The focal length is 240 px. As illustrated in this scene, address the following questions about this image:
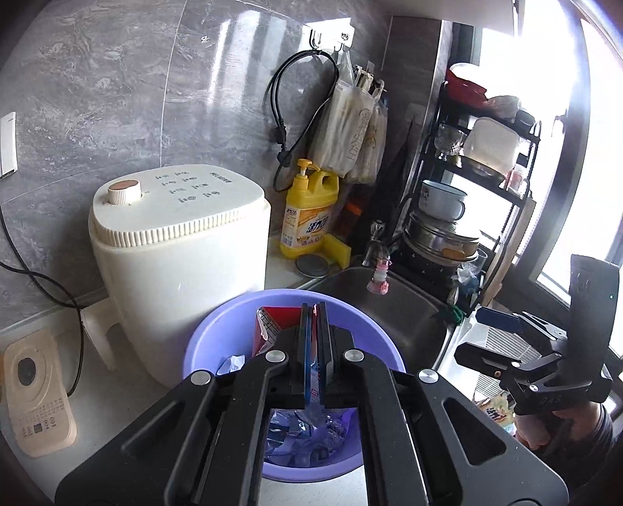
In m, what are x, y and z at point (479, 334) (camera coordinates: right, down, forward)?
(0.424, 0.215, 0.468)

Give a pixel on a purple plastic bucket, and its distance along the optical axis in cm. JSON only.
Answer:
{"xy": [210, 343], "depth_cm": 19.8}

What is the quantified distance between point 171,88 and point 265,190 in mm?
304

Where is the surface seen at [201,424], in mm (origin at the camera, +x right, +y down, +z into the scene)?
(-30, 48, 48)

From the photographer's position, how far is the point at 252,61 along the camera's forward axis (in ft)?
1.067

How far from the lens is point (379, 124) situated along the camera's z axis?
1.804 feet

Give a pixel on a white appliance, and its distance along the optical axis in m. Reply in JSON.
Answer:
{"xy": [179, 249], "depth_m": 0.169}

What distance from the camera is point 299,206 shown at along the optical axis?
1.694 feet

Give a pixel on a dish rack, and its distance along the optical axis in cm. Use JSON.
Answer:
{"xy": [483, 178], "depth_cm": 46.1}

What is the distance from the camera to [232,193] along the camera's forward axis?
0.767 feet

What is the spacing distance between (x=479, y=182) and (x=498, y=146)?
0.115 metres

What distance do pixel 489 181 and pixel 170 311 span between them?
2.186 feet

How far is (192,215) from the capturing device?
0.581 ft

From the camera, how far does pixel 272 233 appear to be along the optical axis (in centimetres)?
59.1

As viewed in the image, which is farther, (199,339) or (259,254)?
(259,254)

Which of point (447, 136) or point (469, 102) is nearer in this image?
point (469, 102)

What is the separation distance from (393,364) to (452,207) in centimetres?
51.4

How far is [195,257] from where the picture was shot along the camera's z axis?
0.183 meters

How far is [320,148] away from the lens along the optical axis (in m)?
0.497

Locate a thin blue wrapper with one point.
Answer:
[314, 385]

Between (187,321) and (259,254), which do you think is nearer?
(187,321)
